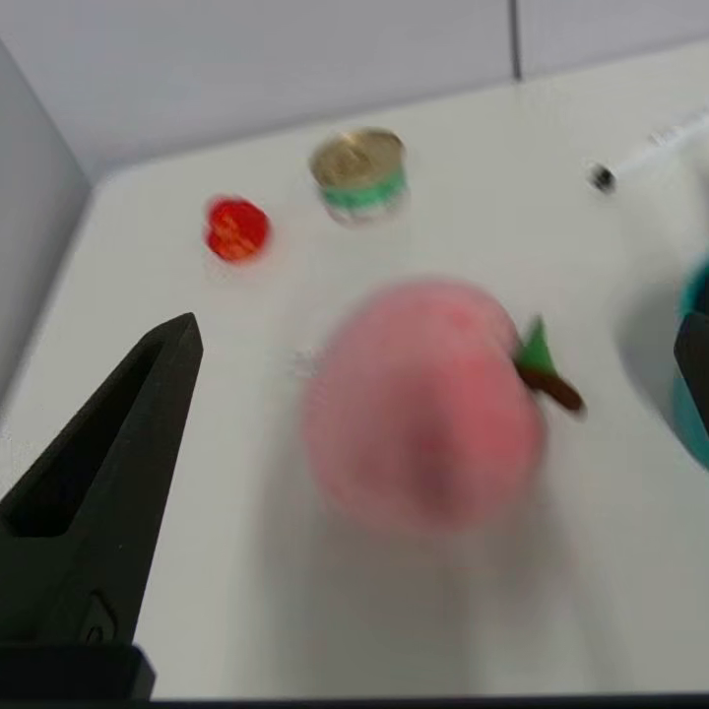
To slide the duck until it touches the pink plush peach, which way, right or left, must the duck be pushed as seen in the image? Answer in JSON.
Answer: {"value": "right"}
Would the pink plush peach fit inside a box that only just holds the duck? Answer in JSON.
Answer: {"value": "no"}
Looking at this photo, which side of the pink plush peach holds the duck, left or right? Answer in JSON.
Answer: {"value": "left"}
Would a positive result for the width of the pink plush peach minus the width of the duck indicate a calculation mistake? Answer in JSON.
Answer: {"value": "no"}
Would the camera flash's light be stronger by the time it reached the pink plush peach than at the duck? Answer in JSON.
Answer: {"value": "yes"}
